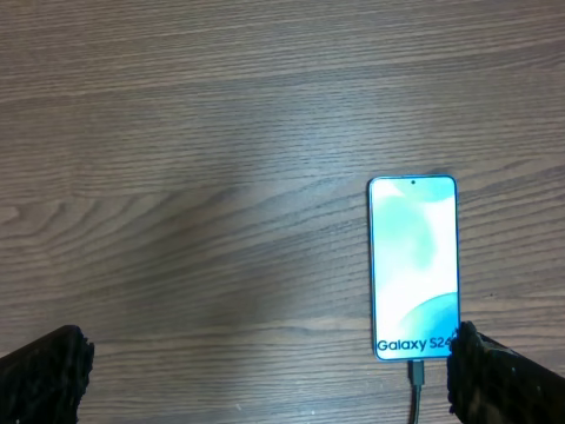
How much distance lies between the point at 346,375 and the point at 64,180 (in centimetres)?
29.6

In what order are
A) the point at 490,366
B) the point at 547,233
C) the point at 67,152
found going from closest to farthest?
the point at 490,366 → the point at 67,152 → the point at 547,233

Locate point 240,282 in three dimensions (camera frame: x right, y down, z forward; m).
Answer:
(-0.036, 0.060, 0.330)

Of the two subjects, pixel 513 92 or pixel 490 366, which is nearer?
pixel 490 366

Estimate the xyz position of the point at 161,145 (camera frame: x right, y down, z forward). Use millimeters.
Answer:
(-103, -57, 324)

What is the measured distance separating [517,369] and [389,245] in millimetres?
259

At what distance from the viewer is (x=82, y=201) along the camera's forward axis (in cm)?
32.1

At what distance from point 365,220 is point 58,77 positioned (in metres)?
0.29

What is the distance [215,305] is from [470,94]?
0.29 meters

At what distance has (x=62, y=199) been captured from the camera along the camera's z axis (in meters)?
0.32

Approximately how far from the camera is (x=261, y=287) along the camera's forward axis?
33.1 cm

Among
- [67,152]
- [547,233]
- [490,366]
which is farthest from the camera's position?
[547,233]

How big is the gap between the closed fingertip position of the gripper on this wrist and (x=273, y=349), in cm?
25.2

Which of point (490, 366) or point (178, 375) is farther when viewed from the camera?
point (178, 375)

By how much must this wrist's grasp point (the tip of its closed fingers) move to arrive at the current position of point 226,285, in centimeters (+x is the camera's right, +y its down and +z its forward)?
(-4.5, 2.9, 23.4)

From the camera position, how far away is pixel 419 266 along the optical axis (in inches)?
12.98

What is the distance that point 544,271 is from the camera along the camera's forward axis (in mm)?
344

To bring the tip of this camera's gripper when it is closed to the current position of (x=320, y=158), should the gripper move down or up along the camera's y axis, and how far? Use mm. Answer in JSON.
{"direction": "up", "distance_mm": 80}

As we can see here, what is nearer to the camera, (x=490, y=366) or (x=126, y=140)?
(x=490, y=366)

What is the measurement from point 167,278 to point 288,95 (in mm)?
188

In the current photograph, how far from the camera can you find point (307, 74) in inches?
12.98

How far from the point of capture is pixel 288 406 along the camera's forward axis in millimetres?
334

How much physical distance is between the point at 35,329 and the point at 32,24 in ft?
0.85

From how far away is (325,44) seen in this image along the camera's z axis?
0.33 m

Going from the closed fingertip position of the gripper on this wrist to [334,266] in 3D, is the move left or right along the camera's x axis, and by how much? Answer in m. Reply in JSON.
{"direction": "right", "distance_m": 0.048}

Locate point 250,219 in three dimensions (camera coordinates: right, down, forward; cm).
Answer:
(-2.8, 0.7, 32.9)

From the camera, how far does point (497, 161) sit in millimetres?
340
